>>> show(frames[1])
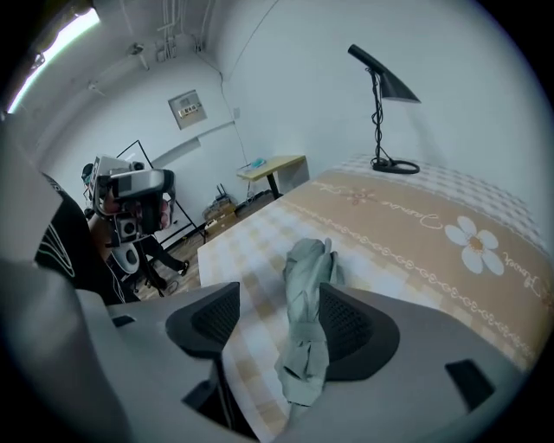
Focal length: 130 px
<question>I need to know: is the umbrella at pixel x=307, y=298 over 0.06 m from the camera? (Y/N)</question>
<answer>Y.</answer>
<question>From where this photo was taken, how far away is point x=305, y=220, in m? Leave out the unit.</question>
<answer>0.365</answer>
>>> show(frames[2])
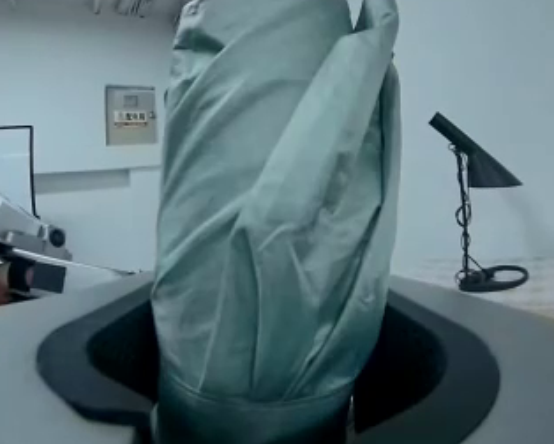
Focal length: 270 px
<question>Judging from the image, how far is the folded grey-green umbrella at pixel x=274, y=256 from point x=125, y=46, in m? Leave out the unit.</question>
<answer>2.739</answer>
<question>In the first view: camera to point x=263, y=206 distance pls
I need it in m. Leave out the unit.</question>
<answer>2.231</answer>
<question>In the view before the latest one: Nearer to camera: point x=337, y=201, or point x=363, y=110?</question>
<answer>point x=337, y=201</answer>
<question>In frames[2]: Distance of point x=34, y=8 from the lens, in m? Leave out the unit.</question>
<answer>1.269</answer>
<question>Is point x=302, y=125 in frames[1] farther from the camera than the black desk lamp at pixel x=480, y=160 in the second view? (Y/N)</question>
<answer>Y.</answer>
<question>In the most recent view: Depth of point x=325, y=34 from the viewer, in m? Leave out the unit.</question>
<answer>0.075</answer>
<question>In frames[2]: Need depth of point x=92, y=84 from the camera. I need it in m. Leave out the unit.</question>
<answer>1.735</answer>
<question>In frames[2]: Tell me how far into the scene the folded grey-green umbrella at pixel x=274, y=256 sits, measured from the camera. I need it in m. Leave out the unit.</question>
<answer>0.074</answer>
